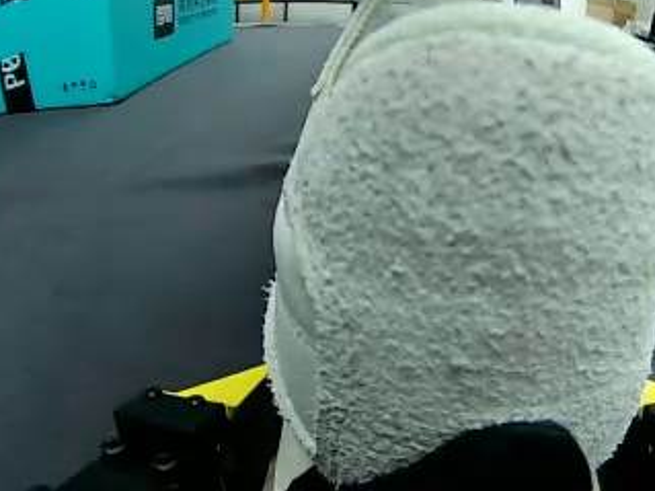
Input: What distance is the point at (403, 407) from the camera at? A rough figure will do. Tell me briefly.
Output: Approximately 0.06 m.
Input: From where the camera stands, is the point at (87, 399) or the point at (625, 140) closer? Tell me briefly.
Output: The point at (625, 140), it seems.
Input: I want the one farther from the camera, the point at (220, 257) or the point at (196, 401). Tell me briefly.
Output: The point at (220, 257), by depth.
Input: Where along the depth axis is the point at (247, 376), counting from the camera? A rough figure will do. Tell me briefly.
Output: Roughly 0.10 m.
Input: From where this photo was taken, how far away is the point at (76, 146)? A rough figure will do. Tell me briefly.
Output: Maybe 0.31 m.
